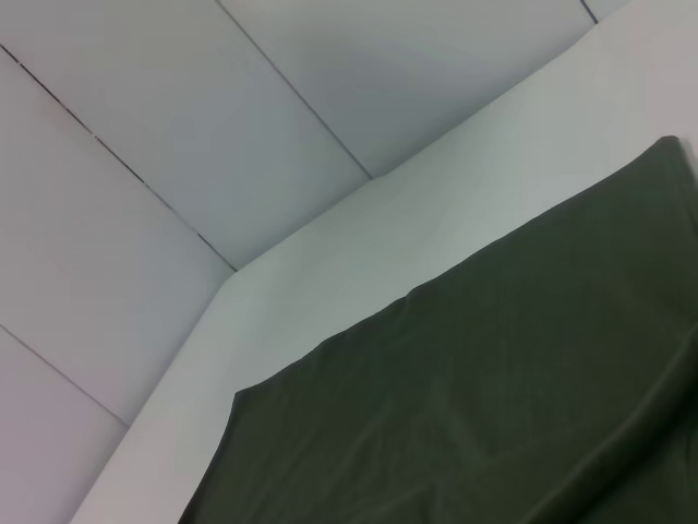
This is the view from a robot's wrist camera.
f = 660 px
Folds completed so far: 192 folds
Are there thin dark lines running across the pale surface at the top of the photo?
Yes, thin dark lines cross the pale surface.

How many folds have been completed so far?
192 folds have been completed so far.

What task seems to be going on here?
possibly handling or folding a cloth

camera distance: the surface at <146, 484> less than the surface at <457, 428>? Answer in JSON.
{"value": false}

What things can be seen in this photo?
dark green cloth, white surface, pale panels with seams

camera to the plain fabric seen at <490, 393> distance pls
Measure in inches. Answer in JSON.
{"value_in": 17.6}

